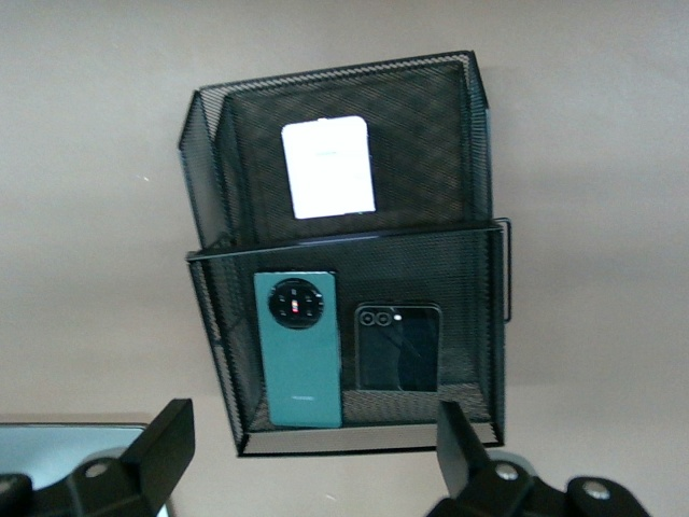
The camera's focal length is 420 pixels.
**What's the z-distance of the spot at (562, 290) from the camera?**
47.1 centimetres

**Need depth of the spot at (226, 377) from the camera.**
37.5 centimetres

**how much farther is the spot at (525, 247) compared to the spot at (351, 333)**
8.9 centimetres

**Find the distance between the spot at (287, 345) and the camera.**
37.1 centimetres

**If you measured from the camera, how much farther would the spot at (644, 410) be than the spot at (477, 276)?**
11.9 centimetres

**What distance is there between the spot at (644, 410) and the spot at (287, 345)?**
45.3 centimetres

